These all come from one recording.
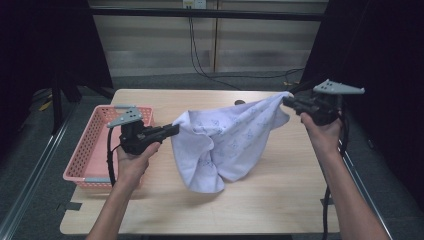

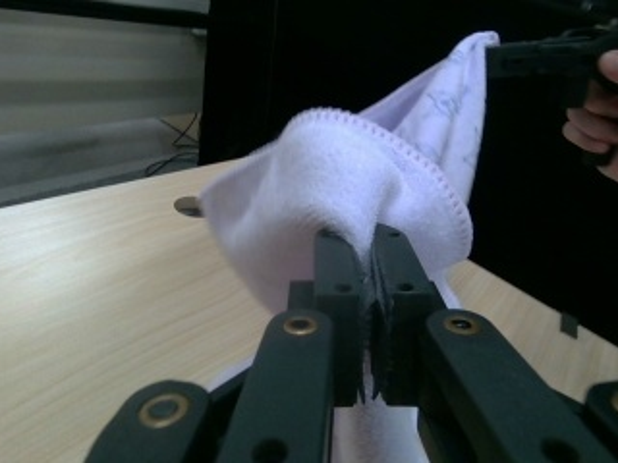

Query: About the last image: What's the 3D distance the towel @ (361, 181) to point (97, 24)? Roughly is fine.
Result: About 64 inches.
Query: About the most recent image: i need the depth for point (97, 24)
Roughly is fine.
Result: 55 inches from the camera.
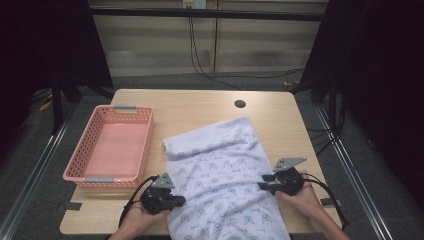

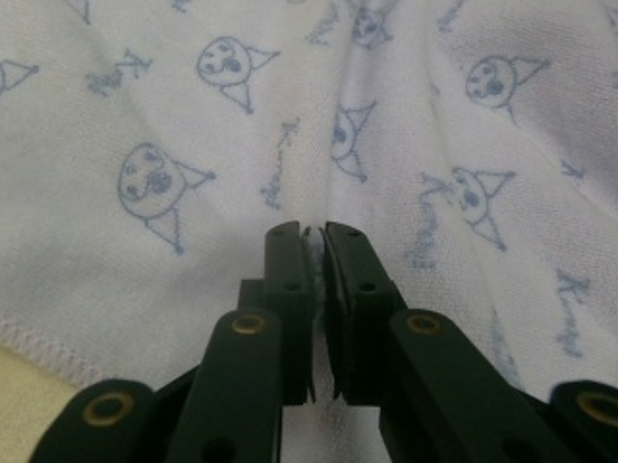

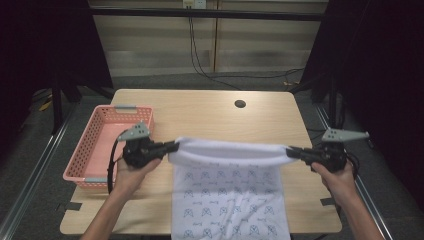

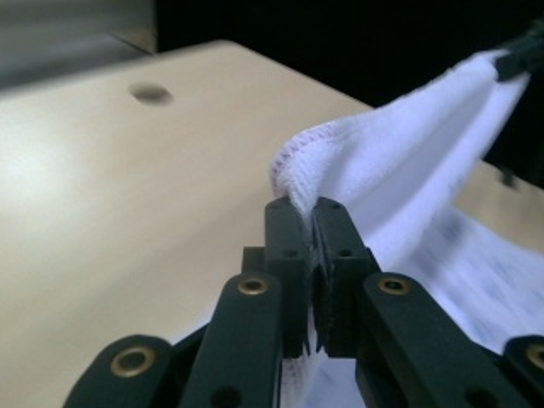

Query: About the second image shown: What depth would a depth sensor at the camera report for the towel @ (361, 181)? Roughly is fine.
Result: Its depth is about 5 inches.
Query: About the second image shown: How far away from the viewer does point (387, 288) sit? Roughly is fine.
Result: Close to 3 inches.
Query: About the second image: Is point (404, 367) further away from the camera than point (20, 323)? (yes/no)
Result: no
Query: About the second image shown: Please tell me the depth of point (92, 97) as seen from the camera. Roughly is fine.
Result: I'd estimate 60 inches.
